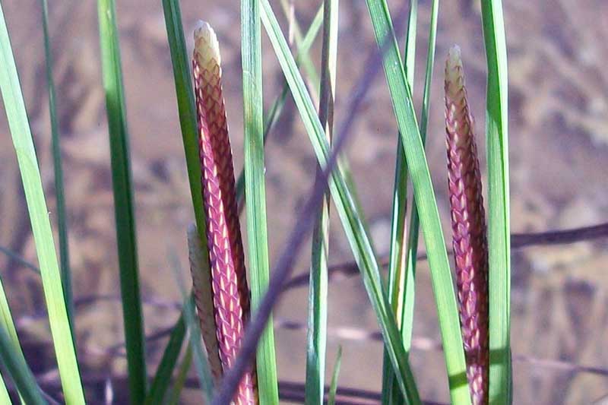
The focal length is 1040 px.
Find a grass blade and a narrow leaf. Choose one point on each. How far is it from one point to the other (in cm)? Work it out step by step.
Grass blade: at (283, 94), depth ≈ 26.9 cm
Narrow leaf: at (167, 364), depth ≈ 25.9 cm
Offset in the image plane ≈ 7.4 cm
Depth offset = 26.9 - 25.9 = 1.0 cm
Straight-line distance = √(offset in the image plane² + depth offset²) = √(7.4² + 1.0²) = 7.5 cm
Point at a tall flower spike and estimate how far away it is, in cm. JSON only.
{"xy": [220, 207], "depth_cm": 20.3}
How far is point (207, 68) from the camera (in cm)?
19.8
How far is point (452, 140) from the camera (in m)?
0.204
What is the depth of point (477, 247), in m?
0.210
